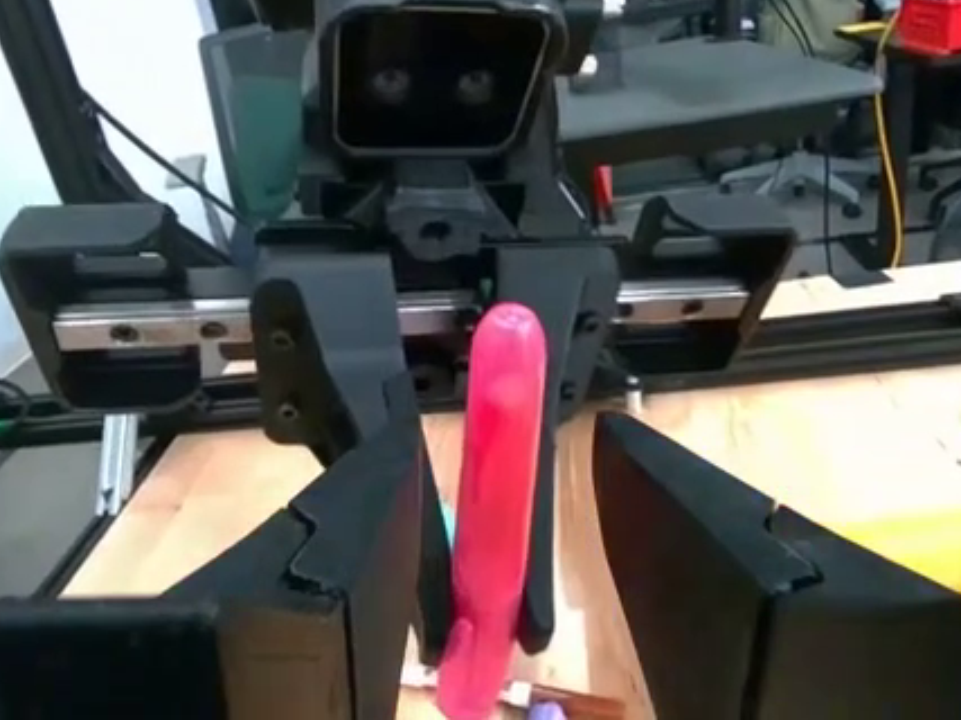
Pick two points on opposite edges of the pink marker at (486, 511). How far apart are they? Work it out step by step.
True size ≈ 1.0 cm
Edge pixels: (457, 509), (529, 516)
Apparent size = √((529 - 457)² + (516 - 509)²) = 72 px
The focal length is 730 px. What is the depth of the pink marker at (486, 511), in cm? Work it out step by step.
Distance from the camera = focal length · true size / apparent size = 730 · 1.0 / 72 = 10.1 cm
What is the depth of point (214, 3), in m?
3.180
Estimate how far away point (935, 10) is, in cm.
195.8
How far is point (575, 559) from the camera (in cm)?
45.4
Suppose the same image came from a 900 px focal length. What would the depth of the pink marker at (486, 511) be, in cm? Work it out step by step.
Distance from the camera = focal length · true size / apparent size = 900 · 1.0 / 72 = 12.5 cm
